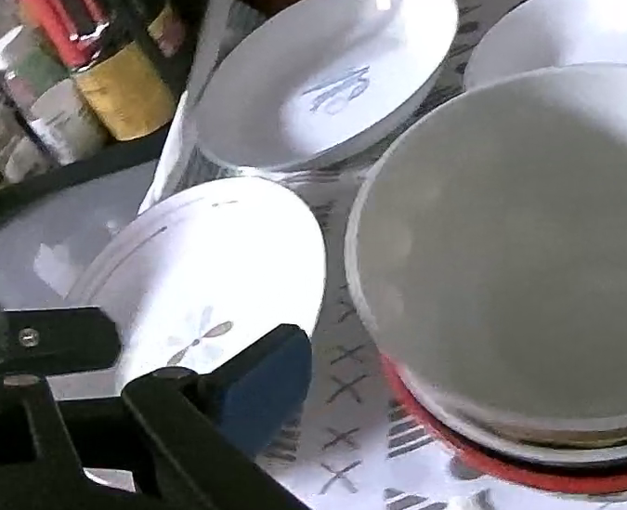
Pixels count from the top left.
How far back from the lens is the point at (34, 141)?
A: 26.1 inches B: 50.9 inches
A

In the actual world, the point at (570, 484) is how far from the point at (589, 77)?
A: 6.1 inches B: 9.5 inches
A

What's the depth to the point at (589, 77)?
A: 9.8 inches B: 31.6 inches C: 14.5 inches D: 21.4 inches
A

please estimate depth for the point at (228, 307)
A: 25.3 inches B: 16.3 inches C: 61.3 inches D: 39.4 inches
B

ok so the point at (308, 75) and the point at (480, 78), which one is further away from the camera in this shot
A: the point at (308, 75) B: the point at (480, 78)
A

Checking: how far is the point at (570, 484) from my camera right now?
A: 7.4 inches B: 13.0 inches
A

